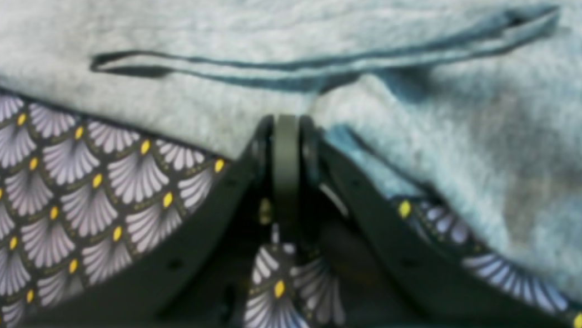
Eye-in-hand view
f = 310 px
[INFO] farther one between the spot at <450, 126> and the spot at <41, 204>: The spot at <41, 204>.
[INFO] camera range to the spot at <275, 74>: 0.13 m.
[INFO] nearer of the spot at <204, 84> and the spot at <53, 64>: The spot at <204, 84>.
[INFO] the spot at <402, 202> camera distance: 0.11 m.
